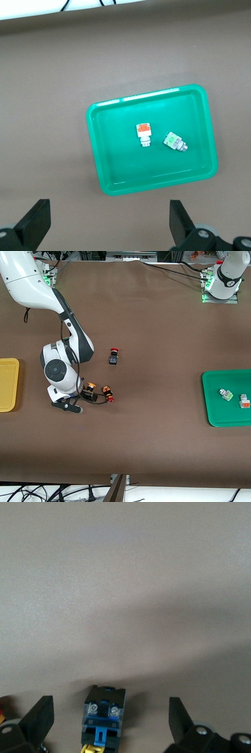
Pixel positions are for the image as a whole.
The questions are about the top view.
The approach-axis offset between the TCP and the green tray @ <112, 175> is 41.8 cm.
